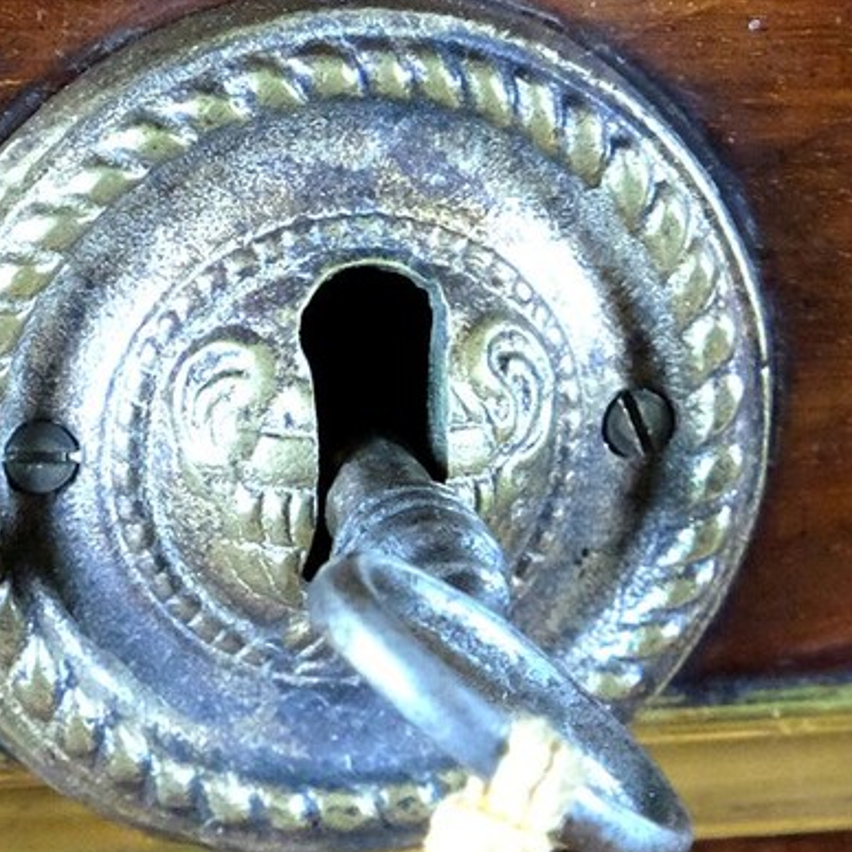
What is the depth value of the keyhole at <370, 372> (inches)?

9.9 in.

At what distance from the camera does the brass keyhole escutcheon at <290, 350> appear (inches)?

9.7 in.

What's the camera depth reading for the spot at pixel <725, 517> (inches)?

10.0 in.

What's the camera depth reading for the spot at pixel <205, 817> (inches)?

10.1 in.

Find the depth of the spot at pixel <132, 613>. (in inches)

9.9 in.

How far is the spot at pixel <756, 460> from where the picture was taken (inches)?

10.0 in.

I'm wondering how far the spot at pixel <205, 817> is from the brass keyhole escutcheon at <290, 350>. (in inches)

1.0 in.

